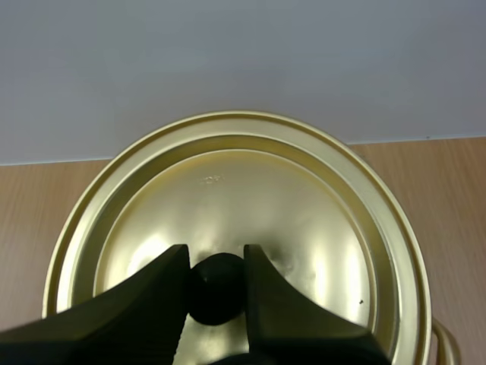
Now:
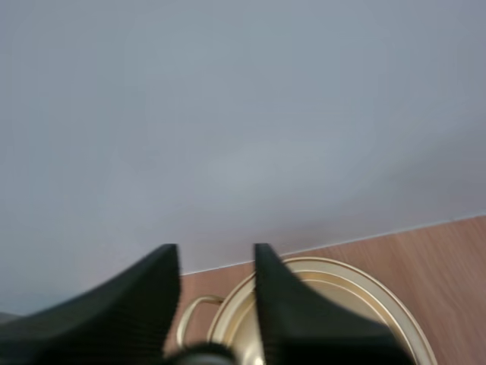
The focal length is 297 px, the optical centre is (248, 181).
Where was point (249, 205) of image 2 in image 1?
[187, 56]
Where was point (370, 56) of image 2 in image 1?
out of view
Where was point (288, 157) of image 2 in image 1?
out of view
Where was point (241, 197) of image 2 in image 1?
[175, 35]
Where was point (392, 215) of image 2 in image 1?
[368, 117]
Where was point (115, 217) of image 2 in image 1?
out of view
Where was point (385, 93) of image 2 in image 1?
out of view
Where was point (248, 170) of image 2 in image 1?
out of view
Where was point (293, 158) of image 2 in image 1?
out of view
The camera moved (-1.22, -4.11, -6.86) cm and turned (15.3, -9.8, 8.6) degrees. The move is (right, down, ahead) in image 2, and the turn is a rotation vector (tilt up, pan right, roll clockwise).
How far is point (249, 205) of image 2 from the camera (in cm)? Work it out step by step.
Same point in image 1: (187, 56)
Lens distortion: small
With the camera's turn undone = (187, 56) rotated by (-15.3, 9.8, -8.6) degrees = (230, 149)
Shift in y = 149 - 205 = -56 px
Pixels from centre = 149 - 181 = -32 px
Depth = (focal length · move down - pixels from centre · move ahead) / shift = (297 · (-4.11) - (-32) · (-6.86)) / (-56) = (-1220.67 - 219.52) / (-56) = -1440.19 / (-56) = 25.7 cm
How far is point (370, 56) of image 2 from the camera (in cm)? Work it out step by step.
Same point in image 1: out of view, so can't triangulate
Depth by eye ≈ 14.9 cm
